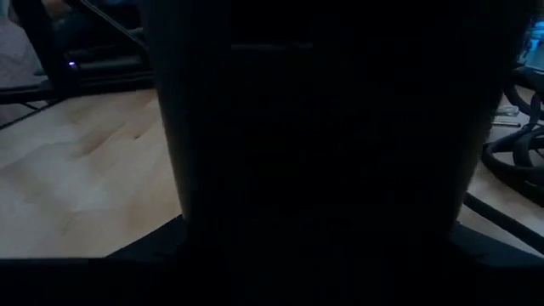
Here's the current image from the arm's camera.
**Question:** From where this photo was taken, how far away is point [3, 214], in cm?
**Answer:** 21.6 centimetres, roughly.

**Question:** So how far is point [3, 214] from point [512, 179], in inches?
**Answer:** Somewhere around 14.9 inches.

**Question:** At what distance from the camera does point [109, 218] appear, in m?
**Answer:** Point [109, 218] sits about 0.198 metres away.

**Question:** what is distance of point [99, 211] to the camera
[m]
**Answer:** Maybe 0.206 metres.

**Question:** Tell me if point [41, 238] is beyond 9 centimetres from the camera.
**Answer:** Yes.

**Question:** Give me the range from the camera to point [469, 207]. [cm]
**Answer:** The depth is 16.8 centimetres.

